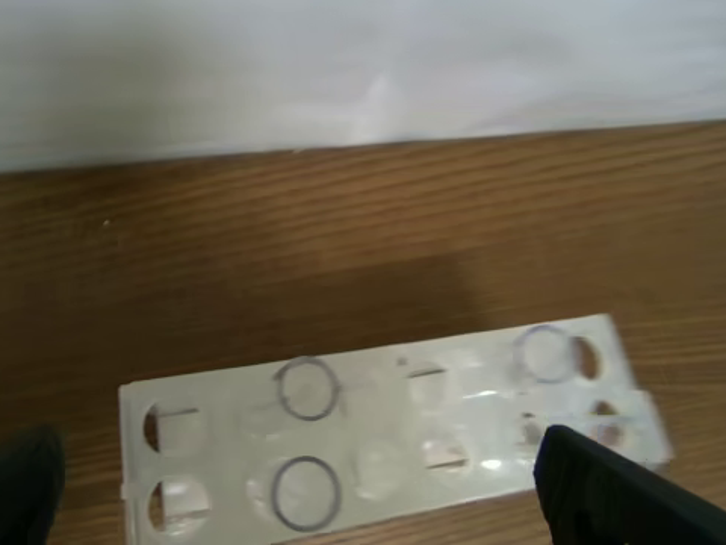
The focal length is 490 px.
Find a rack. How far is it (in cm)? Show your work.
Pixel: (383, 441)
Edge pixels: (122, 475), (649, 396)
Size in pixels = sqrt((649 - 122)^2 + (475 - 396)^2) = 533 px
Real size: about 18.5 cm
Depth = focal length * real size / size in pixels = 490 * 18.5 / 533 = 17.0 cm
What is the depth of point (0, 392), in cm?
23.3
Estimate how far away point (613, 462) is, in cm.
7.8
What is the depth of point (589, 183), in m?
0.33
